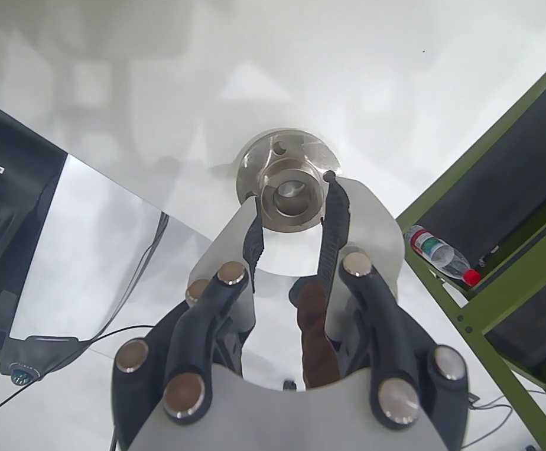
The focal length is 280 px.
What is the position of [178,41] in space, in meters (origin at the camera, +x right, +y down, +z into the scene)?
(-0.043, -0.082, 0.122)

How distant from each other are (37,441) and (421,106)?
81.58 inches

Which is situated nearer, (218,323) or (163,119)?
(218,323)

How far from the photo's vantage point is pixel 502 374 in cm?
38.2

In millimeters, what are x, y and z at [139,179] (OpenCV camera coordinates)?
(-72, -24, 154)

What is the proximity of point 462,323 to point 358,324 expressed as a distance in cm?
52.8

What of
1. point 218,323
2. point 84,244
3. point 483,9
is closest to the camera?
point 218,323

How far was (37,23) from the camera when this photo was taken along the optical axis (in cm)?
11.7

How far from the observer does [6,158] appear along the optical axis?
0.515 m

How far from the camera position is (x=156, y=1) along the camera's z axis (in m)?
0.115

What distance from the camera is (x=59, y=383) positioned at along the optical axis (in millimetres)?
1208

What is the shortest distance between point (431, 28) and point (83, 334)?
2.432ft

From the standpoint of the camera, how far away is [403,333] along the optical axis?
71mm

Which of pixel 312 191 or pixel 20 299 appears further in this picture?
pixel 20 299

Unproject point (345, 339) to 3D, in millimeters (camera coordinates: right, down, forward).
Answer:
(21, 34, 84)

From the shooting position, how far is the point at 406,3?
11.3 cm

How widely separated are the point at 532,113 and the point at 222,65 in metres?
0.815

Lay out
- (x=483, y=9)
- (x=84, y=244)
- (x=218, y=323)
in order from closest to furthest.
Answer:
1. (x=218, y=323)
2. (x=483, y=9)
3. (x=84, y=244)

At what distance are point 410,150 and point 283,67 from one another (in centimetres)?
8.0

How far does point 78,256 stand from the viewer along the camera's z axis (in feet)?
1.686

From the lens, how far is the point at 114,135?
0.468 feet

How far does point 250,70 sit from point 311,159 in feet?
0.166

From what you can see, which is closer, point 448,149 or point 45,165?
point 448,149
